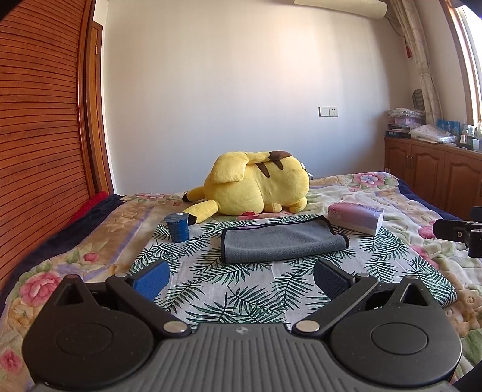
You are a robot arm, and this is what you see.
Operator: Would you say the yellow plush toy near [259, 184] is wider than 0.1m?
Robot: Yes
Operator: Given the yellow plush toy near [259, 184] and the blue cup near [178, 228], return the one closer to the camera. Reply in plain English.
Robot: The closer one is the blue cup.
Operator: Tell me the distance between the camera and the wooden cabinet near [434, 172]. Reply in plain English.
Robot: 1.12m, roughly.
Operator: Give me the direct distance from the floral bedspread near [422, 211] to the grey towel near [282, 240]. Reply in plain English.
Robot: About 0.62m.
